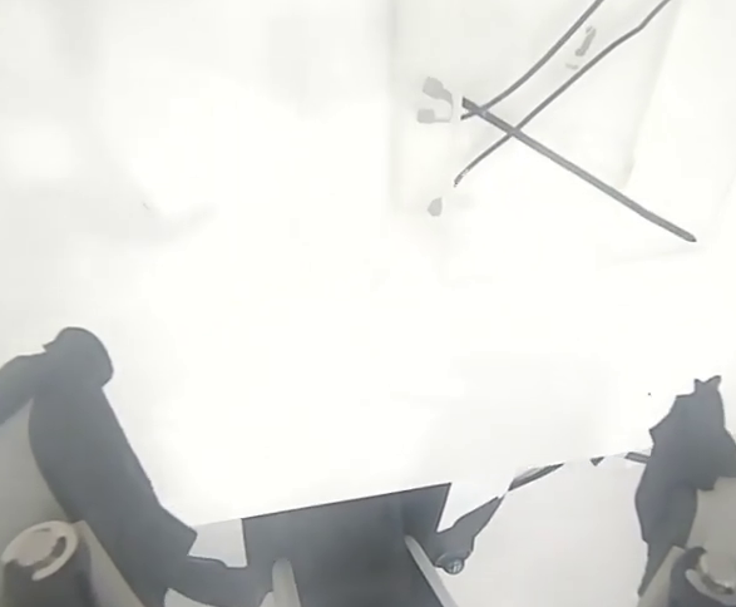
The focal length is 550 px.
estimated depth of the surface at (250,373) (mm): 217
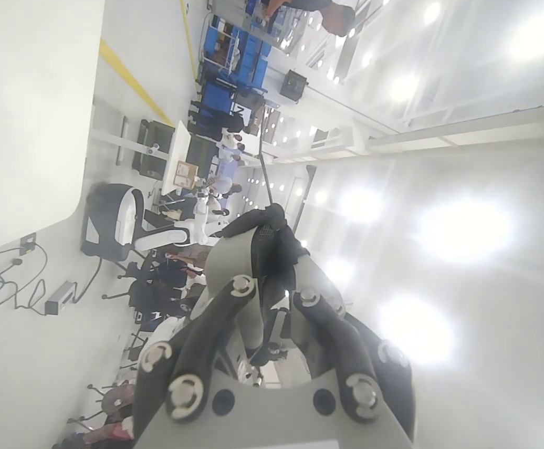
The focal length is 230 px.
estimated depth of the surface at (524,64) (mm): 3261
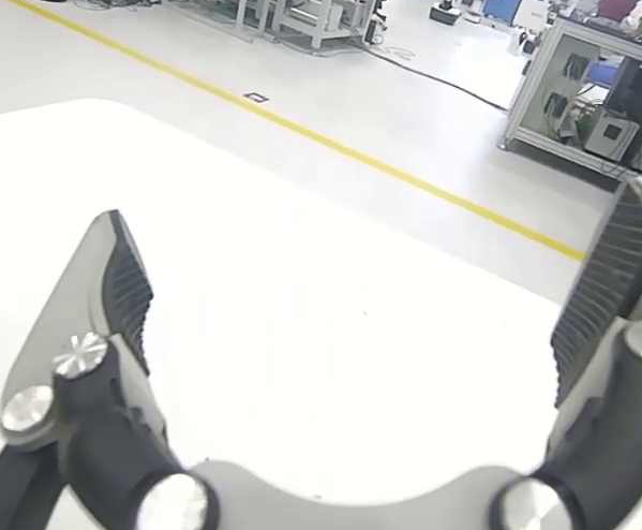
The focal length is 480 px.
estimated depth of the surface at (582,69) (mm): 2762
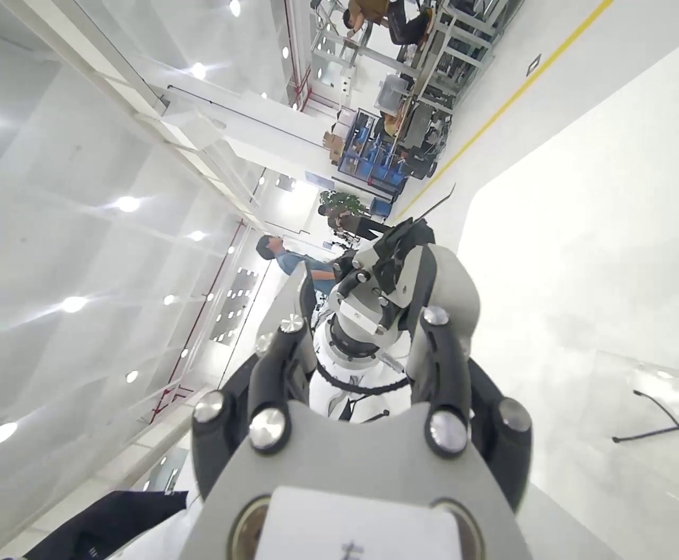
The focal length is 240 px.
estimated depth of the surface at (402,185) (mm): 5153
